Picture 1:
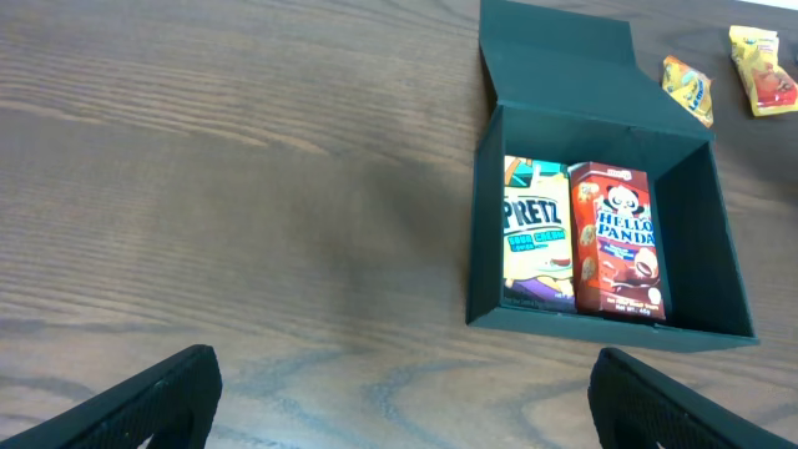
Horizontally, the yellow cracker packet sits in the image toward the right.
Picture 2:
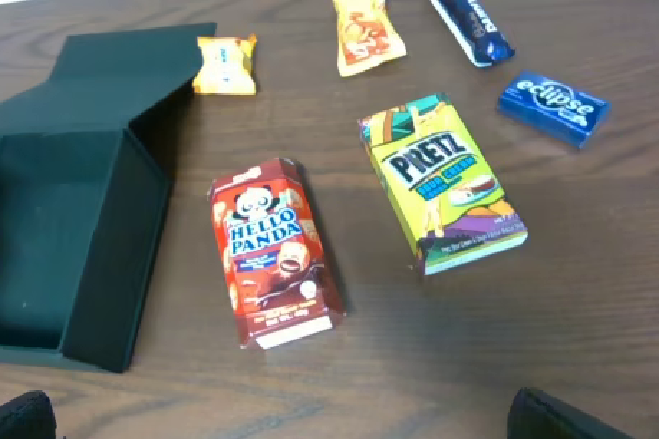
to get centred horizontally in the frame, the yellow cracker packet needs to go right.
